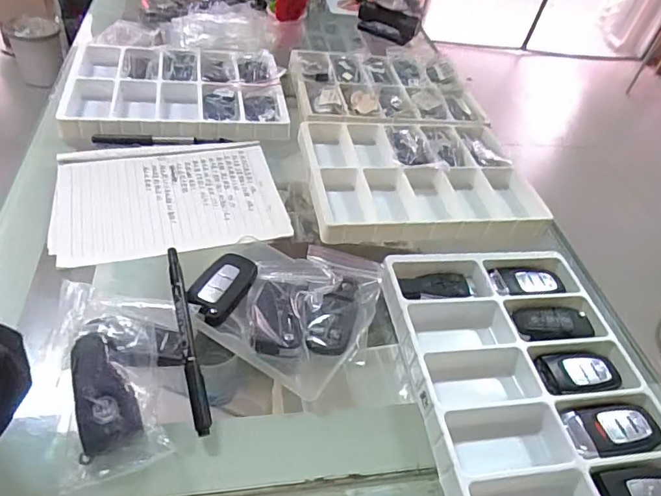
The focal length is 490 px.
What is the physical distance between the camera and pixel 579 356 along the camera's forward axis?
0.388 meters

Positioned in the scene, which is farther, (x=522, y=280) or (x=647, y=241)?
(x=647, y=241)

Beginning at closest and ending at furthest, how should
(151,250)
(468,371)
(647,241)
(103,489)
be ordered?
(103,489), (468,371), (151,250), (647,241)

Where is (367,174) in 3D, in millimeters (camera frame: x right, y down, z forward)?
(40, -77, 517)

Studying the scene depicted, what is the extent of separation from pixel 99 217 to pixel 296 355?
22.8 centimetres

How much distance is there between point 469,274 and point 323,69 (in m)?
0.349

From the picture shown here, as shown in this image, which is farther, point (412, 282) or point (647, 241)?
point (647, 241)

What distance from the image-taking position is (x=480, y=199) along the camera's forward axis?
0.558 metres

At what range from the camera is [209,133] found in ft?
1.765

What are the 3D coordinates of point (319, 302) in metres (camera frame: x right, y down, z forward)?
(-0.008, 0.043, 0.386)

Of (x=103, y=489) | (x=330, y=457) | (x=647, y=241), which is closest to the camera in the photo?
(x=103, y=489)

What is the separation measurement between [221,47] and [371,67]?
0.208m

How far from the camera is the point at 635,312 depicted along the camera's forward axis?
1683mm

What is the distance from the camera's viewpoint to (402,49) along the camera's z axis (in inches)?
29.20

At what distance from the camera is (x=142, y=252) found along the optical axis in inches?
16.52

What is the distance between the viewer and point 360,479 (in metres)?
0.319

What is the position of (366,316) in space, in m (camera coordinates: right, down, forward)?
(0.029, 0.054, 0.387)

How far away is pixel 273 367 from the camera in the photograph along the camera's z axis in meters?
0.354

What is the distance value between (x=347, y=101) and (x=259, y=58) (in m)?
0.146

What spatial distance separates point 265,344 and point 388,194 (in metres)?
0.250

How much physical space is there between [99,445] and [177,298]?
10.6 cm

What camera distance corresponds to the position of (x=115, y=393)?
0.303m

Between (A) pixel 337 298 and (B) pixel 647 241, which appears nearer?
(A) pixel 337 298
